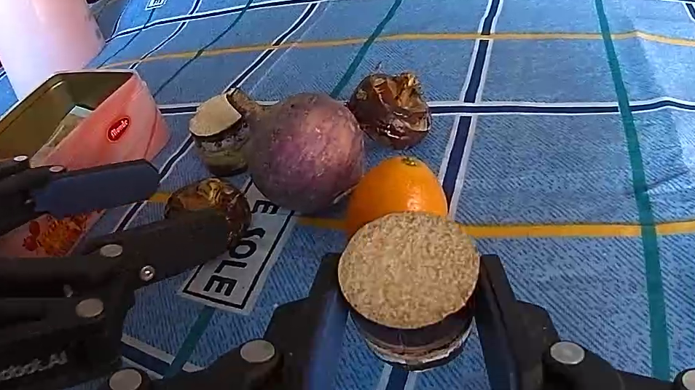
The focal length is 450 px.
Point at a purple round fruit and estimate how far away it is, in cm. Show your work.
Position in the image: (307, 150)
Edges: (252, 179), (359, 128)
Span in pixels = √((359 − 252)² + (179 − 128)²) = 119 px
True span ≈ 4.6 cm
Distance from the camera = focal length × true span ÷ span in pixels = 450 × 4.6 ÷ 119 = 17.4 cm
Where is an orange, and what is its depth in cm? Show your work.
Position in the image: (400, 183)
Edges: (349, 201), (439, 182)
Span in pixels = √((439 − 349)² + (201 − 182)²) = 92 px
True span ≈ 3.0 cm
Distance from the camera = focal length × true span ÷ span in pixels = 450 × 3.0 ÷ 92 = 14.7 cm
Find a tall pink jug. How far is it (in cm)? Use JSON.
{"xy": [36, 12], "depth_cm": 34.0}
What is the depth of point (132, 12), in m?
0.46
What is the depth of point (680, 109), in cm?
18.7
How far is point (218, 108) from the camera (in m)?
0.21
